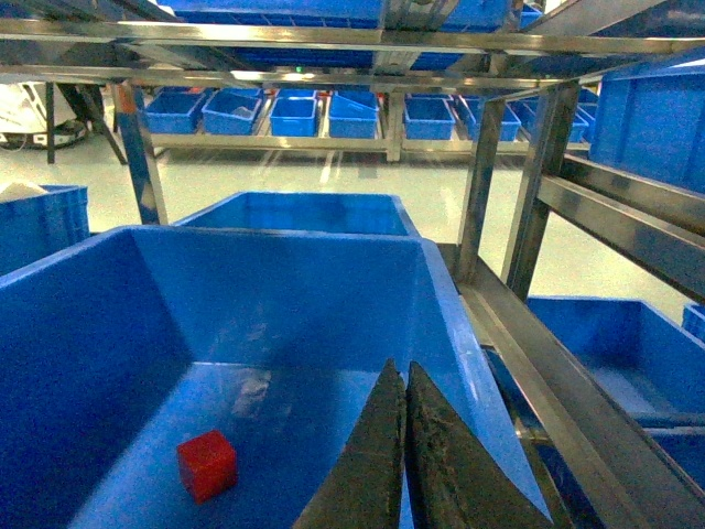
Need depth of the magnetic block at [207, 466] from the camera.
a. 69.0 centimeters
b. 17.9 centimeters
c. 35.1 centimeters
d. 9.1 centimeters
c

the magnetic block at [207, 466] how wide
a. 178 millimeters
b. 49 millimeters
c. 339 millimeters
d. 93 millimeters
b

